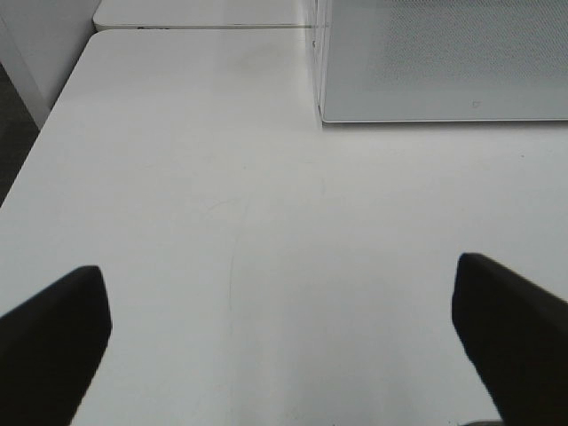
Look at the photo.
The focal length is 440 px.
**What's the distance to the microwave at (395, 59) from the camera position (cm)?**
roughly 47.2 centimetres

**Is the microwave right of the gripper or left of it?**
right

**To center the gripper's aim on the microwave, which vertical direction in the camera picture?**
up

